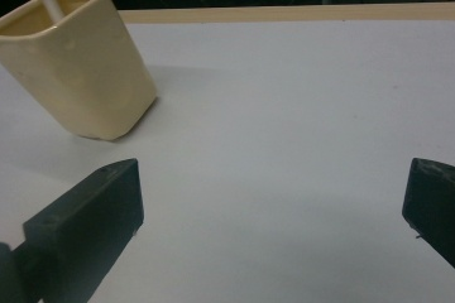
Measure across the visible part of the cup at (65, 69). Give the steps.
Actual size ≈ 9.9 cm
Endpoints: (36, 99), (118, 16)
Apparent size = √((118 - 36)² + (99 - 16)²) = 117 px
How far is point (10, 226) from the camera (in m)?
0.227
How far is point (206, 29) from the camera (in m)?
0.406
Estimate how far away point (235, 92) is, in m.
0.289
